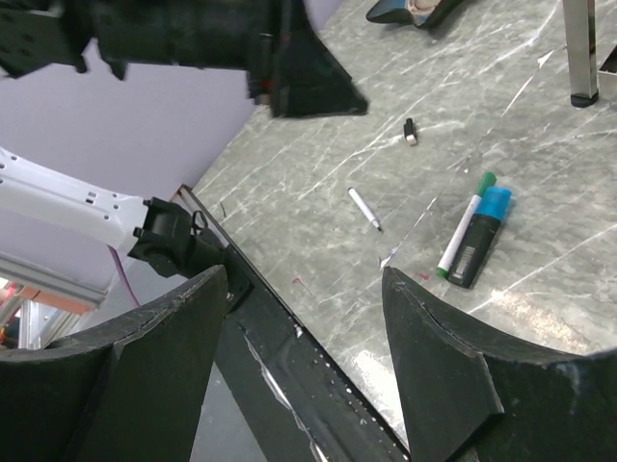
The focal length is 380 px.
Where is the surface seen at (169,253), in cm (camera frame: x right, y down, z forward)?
(-19.9, 3.3, 51.4)

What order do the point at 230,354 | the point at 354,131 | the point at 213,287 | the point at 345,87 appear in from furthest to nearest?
1. the point at 354,131
2. the point at 230,354
3. the point at 345,87
4. the point at 213,287

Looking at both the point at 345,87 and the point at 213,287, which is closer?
the point at 213,287

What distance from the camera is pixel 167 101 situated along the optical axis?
0.733m

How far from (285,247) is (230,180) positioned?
0.247 meters

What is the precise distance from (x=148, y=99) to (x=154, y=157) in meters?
0.113

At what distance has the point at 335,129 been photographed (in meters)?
0.601

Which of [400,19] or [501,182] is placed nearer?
[501,182]

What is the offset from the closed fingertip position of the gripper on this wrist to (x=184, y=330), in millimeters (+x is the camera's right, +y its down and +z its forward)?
(-30, 9, -47)

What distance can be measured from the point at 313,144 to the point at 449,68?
0.228 meters

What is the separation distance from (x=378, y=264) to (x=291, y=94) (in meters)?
0.221

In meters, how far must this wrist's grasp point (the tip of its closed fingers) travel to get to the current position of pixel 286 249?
0.390

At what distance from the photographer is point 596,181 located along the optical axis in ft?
1.106

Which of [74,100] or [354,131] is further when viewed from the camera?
[74,100]

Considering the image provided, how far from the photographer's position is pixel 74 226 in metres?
0.466

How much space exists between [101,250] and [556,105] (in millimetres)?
814

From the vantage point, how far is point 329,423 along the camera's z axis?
0.374m

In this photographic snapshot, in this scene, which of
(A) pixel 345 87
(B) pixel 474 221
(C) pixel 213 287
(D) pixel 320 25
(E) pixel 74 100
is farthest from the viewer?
(D) pixel 320 25

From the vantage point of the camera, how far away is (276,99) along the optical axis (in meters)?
0.282

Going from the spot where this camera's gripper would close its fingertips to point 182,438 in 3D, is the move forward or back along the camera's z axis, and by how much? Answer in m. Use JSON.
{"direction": "back", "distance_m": 0.048}

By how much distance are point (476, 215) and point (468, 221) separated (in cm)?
1.6

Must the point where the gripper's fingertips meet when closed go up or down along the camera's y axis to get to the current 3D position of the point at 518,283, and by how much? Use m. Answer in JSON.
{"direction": "down", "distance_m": 0.030}

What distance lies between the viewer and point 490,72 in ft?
1.538

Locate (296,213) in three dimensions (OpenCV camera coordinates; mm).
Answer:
(-29, -24, 562)

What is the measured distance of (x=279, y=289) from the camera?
0.509 meters

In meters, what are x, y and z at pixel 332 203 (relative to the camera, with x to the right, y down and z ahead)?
(0.023, -0.036, 0.526)

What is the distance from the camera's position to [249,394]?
1.469 ft
